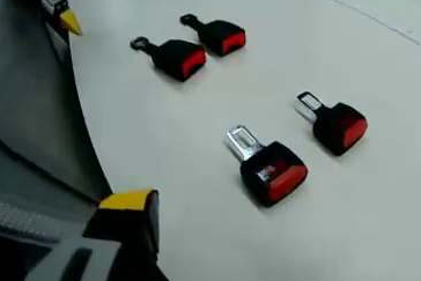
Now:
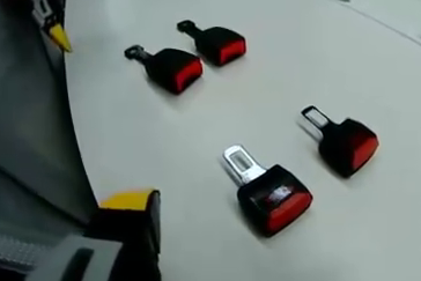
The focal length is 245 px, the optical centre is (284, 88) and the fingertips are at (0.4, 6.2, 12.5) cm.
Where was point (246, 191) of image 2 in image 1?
[247, 166]
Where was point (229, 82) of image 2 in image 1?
[231, 71]
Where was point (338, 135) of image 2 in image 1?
[330, 117]
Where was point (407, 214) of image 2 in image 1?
[396, 193]
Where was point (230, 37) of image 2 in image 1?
[231, 30]
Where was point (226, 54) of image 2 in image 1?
[227, 45]
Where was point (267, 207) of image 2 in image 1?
[267, 179]
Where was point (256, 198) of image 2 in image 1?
[257, 171]
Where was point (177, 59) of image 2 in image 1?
[182, 49]
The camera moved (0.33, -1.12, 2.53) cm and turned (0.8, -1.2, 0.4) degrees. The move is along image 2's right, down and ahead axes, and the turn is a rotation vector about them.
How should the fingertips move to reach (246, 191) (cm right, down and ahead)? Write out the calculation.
Match in image 1: (247, 166)
Lens distortion: too large to triangulate
Depth ≈ 18.1 cm
Right of the camera ≈ -3.0 cm
Down from the camera ≈ 8.2 cm
From the fingertips = (right, down, depth) − fingertips = (-3.0, 8.2, 18.1) − (0.4, 6.2, 12.5) = (-3.4, 2.0, 5.6) cm
If I closed now, would that point be between the fingertips? no
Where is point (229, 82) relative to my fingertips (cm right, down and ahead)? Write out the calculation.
Match in image 1: (231, 71)
Lens distortion: small
With the camera's turn undone = (231, 71) rotated by (-0.8, 1.2, -0.4) degrees = (236, 75)
Shift in x = 236 − 229 = 7 px, too small to triangulate
Depth ≈ 30.5 cm
Right of the camera = (x − centre x) × depth ÷ focal length = (229 − 284) × 30.5 ÷ 245 = -6.8 cm
Down from the camera = (y − centre y) × depth ÷ focal length = (82 − 88) × 30.5 ÷ 245 = -0.7 cm
From the fingertips = (right, down, depth) − fingertips = (-6.8, -0.7, 30.5) − (0.4, 6.2, 12.5) = (-7.2, -6.9, 18.0) cm
If I closed now, would that point be between the fingertips? no
